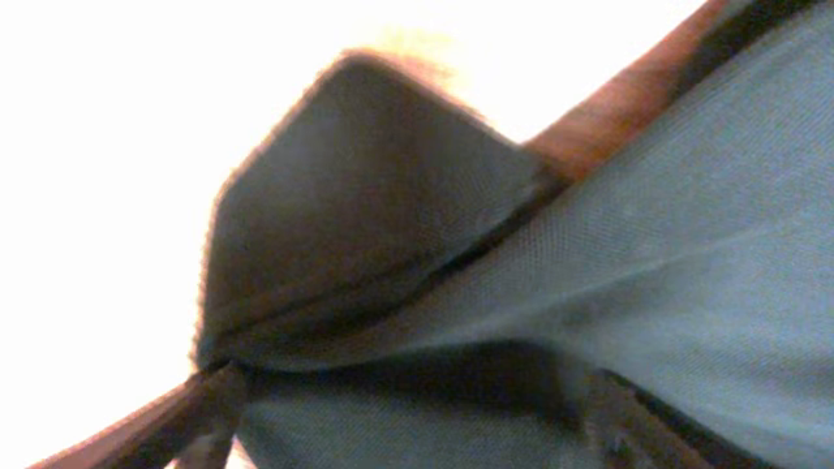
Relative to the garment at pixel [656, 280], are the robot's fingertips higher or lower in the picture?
Lower.
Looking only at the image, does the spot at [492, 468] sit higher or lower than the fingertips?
Lower.
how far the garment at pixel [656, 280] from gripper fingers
~6.7 cm.
